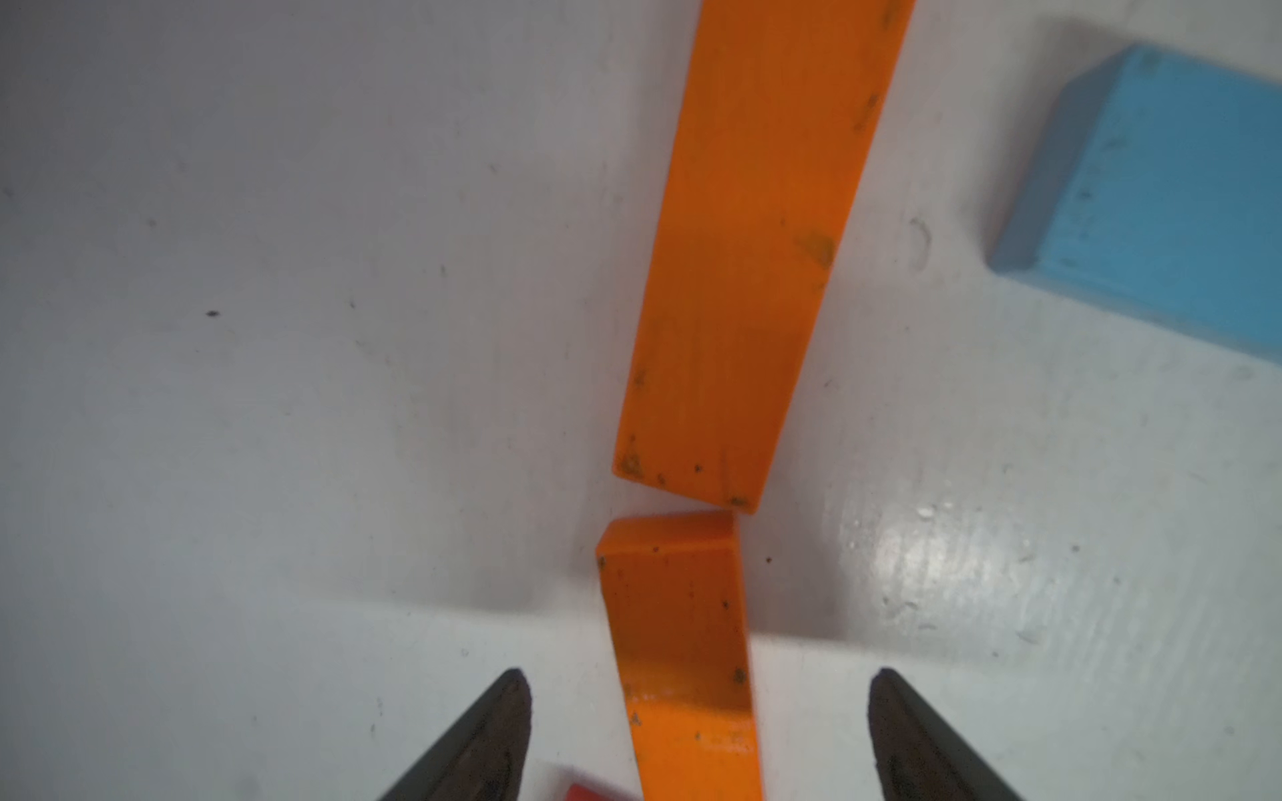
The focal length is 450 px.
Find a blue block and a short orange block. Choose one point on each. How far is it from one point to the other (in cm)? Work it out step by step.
Blue block: pixel (1165, 193), depth: about 6.5 cm
Short orange block: pixel (676, 625), depth: about 9.2 cm
Offset across the image: about 10.0 cm
Depth offset = 9.2 - 6.5 = 2.7 cm
Distance = sqrt(offset across the image^2 + depth offset^2) = sqrt(10.0^2 + 2.7^2) = 10.4 cm
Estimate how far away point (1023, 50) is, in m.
0.070
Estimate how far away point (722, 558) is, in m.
0.086
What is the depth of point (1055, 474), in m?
0.089
